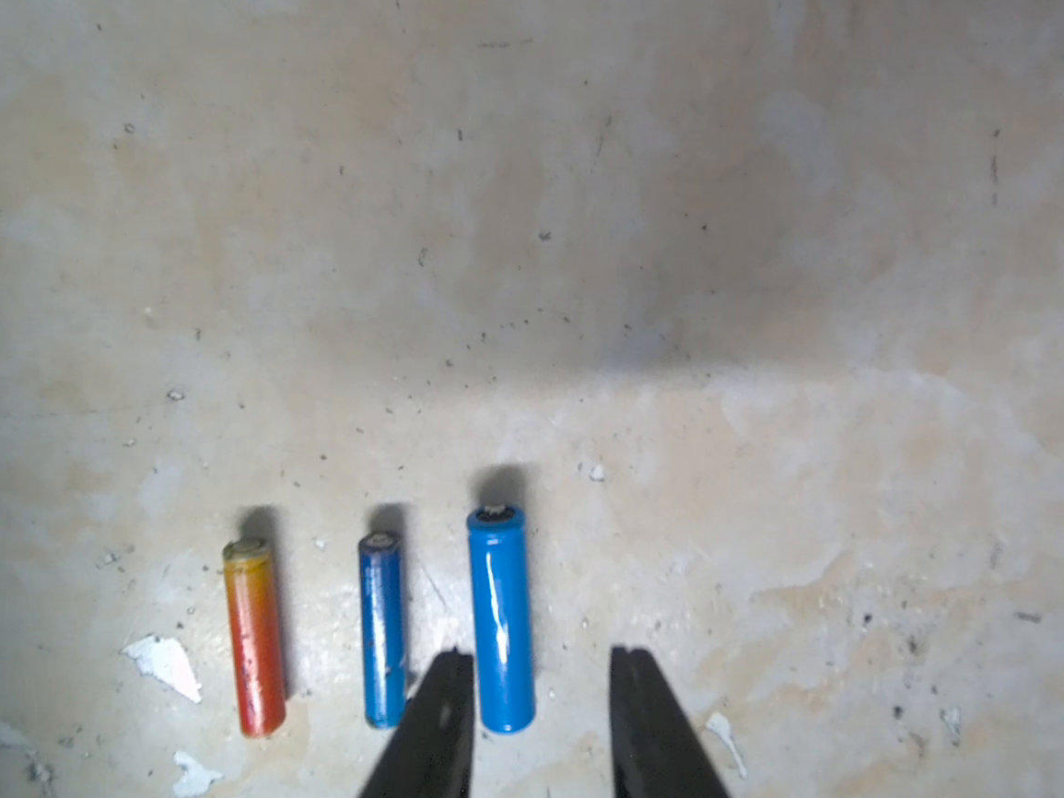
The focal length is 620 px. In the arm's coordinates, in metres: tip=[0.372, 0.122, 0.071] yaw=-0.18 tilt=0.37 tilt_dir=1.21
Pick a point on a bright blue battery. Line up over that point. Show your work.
Bright blue battery: at (494, 523)
Where the gripper would land: (502, 553)
Gap right in the picture ≈ -0.002 m
Gap up in the picture ≈ 0.006 m
Picture right, in the arm's axes = (cos(yaw), sin(yaw)) = (cos(-0.18), sin(-0.18)) = (0.984, -0.179)
Picture up, in the arm's axes = (-sin(yaw), cos(yaw)) = (0.179, 0.984)
Move = gap right × picture right + gap up × picture up = -0.002 × (0.984, -0.179) + 0.006 × (0.179, 0.984) = (-0.001, 0.006) m
Target = tip + move = (0.372, 0.122) + (-0.001, 0.006) = (0.371, 0.128) m
Length of the move = √((-0.001)² + 0.006²) = 0.006 m
Lined up before the move (within 0.02 m)? 0.006 < 0.02, so yes
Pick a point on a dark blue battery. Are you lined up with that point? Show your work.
Dark blue battery: at (378, 550)
Where the gripper would land: (502, 553)
Gap right in the picture ≈ -0.028 m
Gap up in the picture ≈ 0.000 m
Picture right, in the arm's axes = (cos(yaw), sin(yaw)) = (cos(-0.18), sin(-0.18)) = (0.984, -0.179)
Picture up, in the arm's axes = (-sin(yaw), cos(yaw)) = (0.179, 0.984)
Move = gap right × picture right + gap up × picture up = -0.028 × (0.984, -0.179) + 0.000 × (0.179, 0.984) = (-0.028, 0.005) m
Target = tip + move = (0.372, 0.122) + (-0.028, 0.005) = (0.344, 0.127) m
Length of the move = √((-0.028)² + 0.005²) = 0.028 m
Lined up (within 0.02 m)? 0.028 ≥ 0.02, so no
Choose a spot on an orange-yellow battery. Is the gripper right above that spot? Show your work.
Orange-yellow battery: at (249, 566)
Where the gripper would land: (502, 553)
Gap right in the picture ≈ -0.058 m
Gap up in the picture ≈ -0.002 m
Picture right, in the arm's axes = (cos(yaw), sin(yaw)) = (cos(-0.18), sin(-0.18)) = (0.984, -0.179)
Picture up, in the arm's axes = (-sin(yaw), cos(yaw)) = (0.179, 0.984)
Move = gap right × picture right + gap up × picture up = -0.058 × (0.984, -0.179) + (-0.002) × (0.179, 0.984) = (-0.057, 0.008) m
Target = tip + move = (0.372, 0.122) + (-0.057, 0.008) = (0.315, 0.130) m
Length of the move = √((-0.057)² + 0.008²) = 0.058 m
Lined up (within 0.02 m)? 0.058 ≥ 0.02, so no
